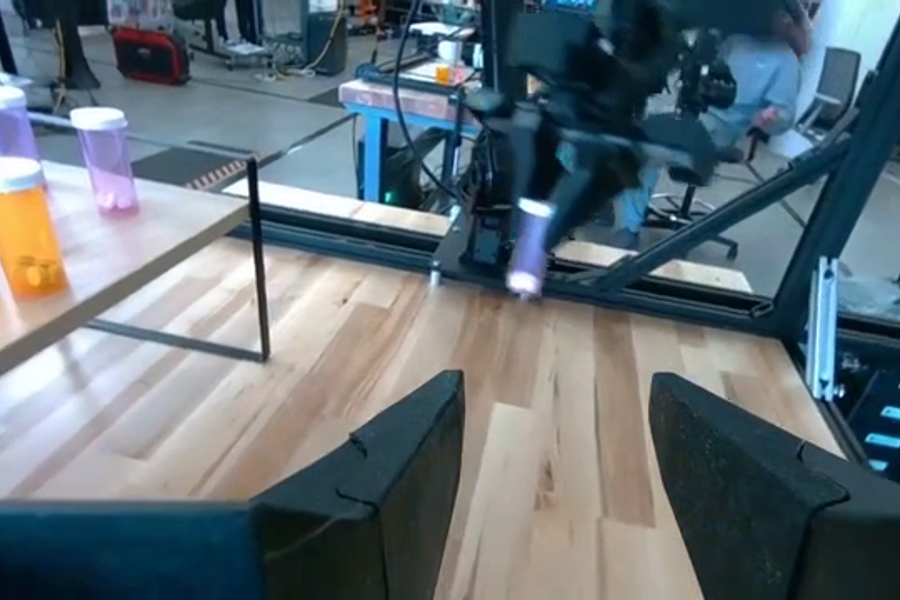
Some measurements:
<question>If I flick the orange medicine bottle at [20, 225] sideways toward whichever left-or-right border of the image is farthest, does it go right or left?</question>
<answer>Right.</answer>
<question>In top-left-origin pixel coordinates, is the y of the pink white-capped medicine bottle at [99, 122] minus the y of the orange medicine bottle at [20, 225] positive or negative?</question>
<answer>Negative.</answer>
